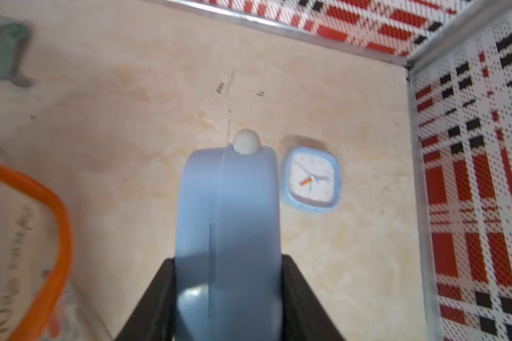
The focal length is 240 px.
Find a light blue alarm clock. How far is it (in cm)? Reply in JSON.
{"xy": [311, 182], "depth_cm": 39.2}
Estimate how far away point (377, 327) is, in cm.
36.1
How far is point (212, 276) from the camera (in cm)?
8.7
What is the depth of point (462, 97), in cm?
45.1
